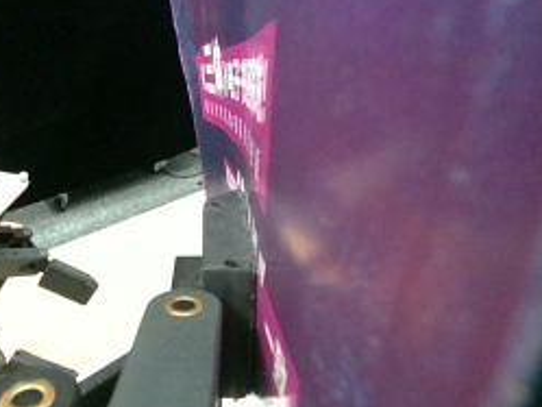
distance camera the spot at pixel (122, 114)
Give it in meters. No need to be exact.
1.40 meters
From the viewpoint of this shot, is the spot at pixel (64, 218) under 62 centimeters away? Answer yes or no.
no
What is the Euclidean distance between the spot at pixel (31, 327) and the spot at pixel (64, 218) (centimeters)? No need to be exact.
124 centimeters
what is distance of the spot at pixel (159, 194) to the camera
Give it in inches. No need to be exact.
65 inches
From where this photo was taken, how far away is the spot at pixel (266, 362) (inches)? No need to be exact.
4 inches
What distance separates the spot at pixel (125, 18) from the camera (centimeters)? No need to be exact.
123 centimeters
